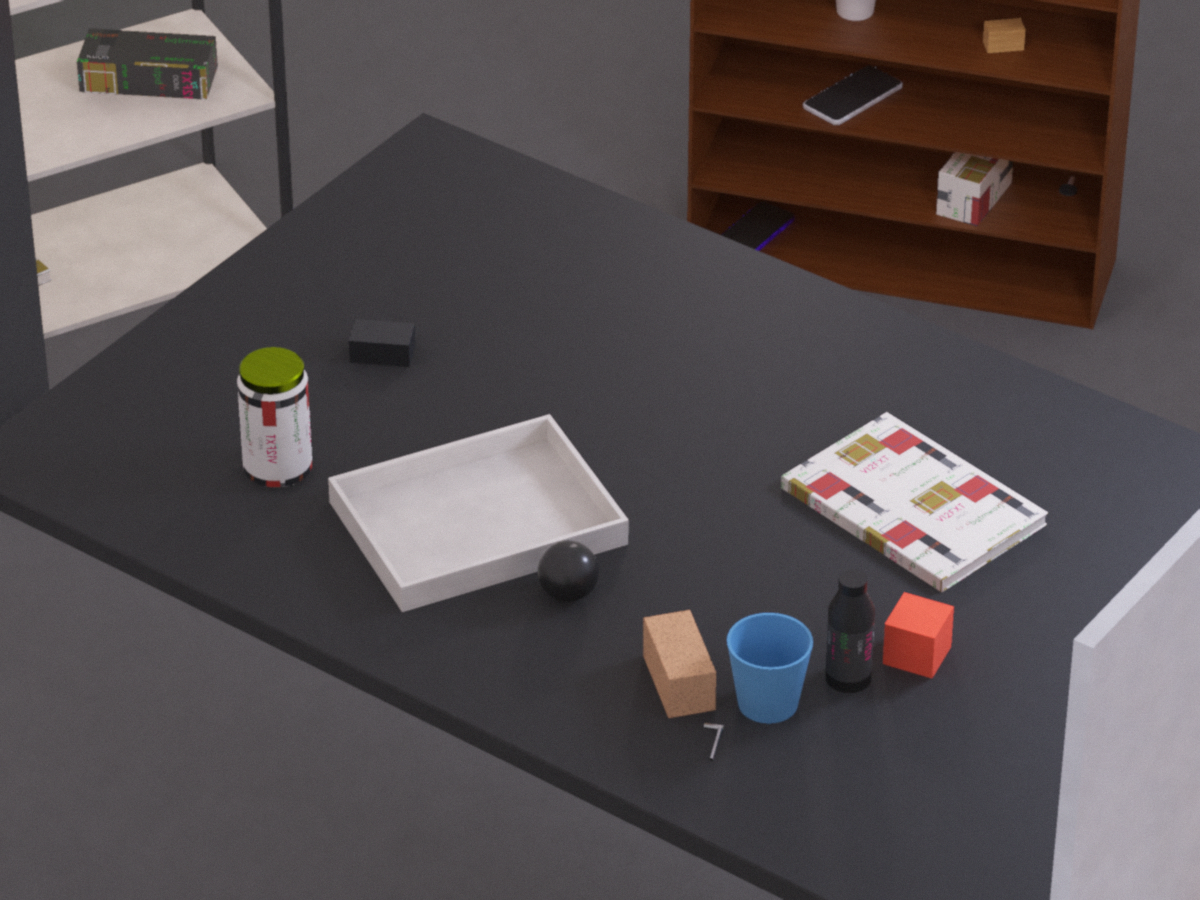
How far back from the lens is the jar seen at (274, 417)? 4.69 m
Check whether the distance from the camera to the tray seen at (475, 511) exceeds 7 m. No
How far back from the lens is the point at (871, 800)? 4.35 m
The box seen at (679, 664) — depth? 4.44 m
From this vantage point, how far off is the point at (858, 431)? 4.81 m
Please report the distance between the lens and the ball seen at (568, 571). 4.56 m
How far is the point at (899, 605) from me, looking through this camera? 4.51 m
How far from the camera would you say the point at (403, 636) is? 4.56 m
